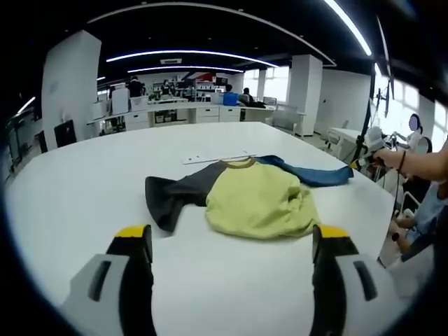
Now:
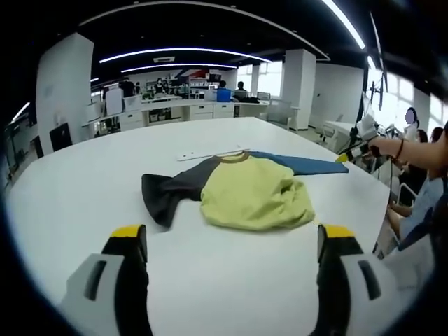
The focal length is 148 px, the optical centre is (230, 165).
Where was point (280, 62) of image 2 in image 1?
[287, 67]
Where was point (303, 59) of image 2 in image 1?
[309, 64]
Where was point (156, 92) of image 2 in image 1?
[162, 94]
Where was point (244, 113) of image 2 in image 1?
[250, 118]
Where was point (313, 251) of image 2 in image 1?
hidden
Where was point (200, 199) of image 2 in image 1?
[205, 204]
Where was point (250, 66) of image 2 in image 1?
[257, 71]
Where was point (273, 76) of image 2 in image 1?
[279, 81]
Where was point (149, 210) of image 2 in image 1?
[152, 214]
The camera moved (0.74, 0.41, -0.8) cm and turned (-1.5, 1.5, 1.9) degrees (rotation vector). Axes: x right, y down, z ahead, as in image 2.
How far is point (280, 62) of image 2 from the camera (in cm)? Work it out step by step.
Match in image 1: (287, 67)
Lens distortion: too large to triangulate
Estimated depth ≈ 424.1 cm
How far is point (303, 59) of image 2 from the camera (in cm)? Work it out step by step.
Match in image 1: (309, 64)
Lens distortion: too large to triangulate
Estimated depth ≈ 298.2 cm
